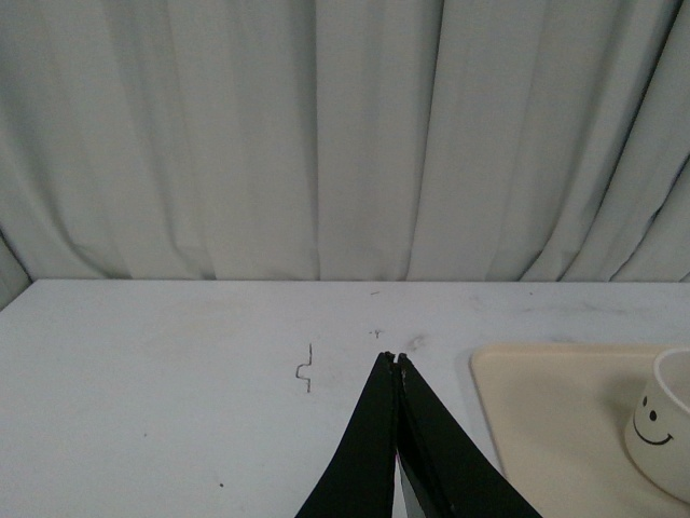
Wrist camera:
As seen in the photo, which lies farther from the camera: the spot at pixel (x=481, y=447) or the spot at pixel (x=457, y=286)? The spot at pixel (x=457, y=286)
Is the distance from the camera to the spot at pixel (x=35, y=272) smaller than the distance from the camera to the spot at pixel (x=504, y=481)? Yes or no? No
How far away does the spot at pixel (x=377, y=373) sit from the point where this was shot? 89 mm
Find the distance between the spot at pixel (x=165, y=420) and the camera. 396 mm
